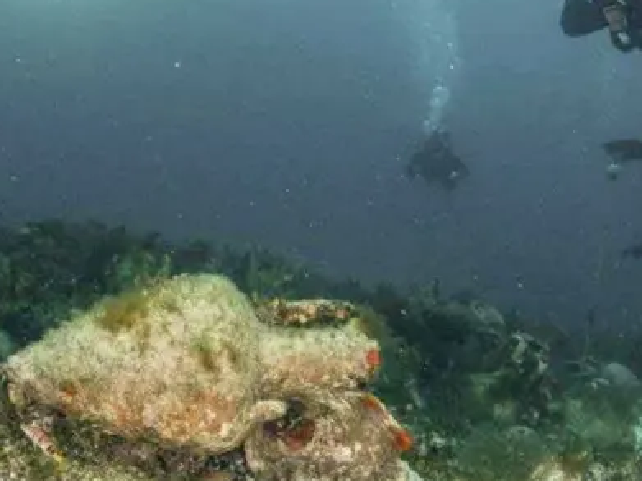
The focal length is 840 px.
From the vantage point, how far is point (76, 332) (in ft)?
11.5

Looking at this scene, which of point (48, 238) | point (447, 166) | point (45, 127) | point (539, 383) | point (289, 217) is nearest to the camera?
point (539, 383)

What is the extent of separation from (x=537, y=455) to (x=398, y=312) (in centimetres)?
277

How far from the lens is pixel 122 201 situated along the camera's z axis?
180ft

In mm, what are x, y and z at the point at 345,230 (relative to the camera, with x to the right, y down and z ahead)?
(1408, -566, 49561)

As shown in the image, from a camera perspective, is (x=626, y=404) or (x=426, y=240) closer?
(x=626, y=404)

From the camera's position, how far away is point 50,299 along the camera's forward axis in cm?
655

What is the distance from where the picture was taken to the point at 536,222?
62.3 metres

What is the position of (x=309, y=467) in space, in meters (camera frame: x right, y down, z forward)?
(-0.05, 1.04, 3.84)

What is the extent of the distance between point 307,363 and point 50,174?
2339 inches

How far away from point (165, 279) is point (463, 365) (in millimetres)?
3531

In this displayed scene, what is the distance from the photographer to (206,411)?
343 cm

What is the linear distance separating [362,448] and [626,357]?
764 centimetres

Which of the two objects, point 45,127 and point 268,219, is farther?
point 45,127

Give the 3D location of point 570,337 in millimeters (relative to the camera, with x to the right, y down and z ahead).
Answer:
(3461, 1355, 11922)

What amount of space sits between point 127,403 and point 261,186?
66.6m

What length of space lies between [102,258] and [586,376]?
4.75 metres

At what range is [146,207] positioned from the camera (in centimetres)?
5183

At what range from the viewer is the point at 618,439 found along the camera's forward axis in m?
5.66

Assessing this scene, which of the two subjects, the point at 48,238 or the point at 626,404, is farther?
the point at 48,238

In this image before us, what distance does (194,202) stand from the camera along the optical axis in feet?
194

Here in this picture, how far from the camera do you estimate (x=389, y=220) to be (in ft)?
178

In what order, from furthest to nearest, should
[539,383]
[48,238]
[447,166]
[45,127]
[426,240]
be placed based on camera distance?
[45,127] > [426,240] > [447,166] > [48,238] > [539,383]
